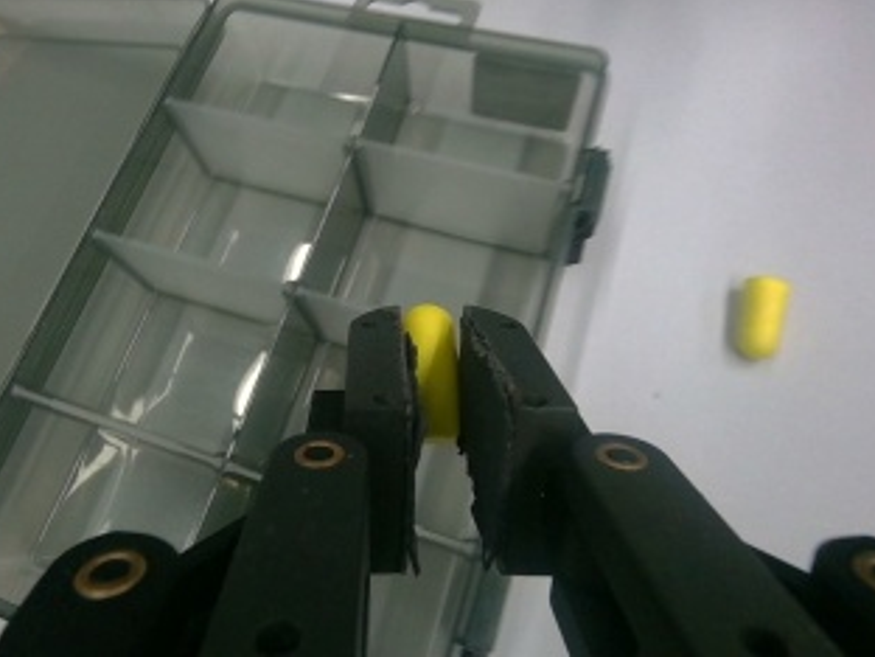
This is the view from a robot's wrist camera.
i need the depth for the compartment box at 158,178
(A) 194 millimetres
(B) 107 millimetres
(A)
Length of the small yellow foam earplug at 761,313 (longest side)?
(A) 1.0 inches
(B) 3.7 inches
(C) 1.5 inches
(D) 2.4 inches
(A)
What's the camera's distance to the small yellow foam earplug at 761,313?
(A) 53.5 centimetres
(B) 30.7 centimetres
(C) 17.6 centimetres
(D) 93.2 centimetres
(C)
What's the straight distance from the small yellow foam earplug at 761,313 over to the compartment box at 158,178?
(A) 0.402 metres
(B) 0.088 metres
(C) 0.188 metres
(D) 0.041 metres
(C)
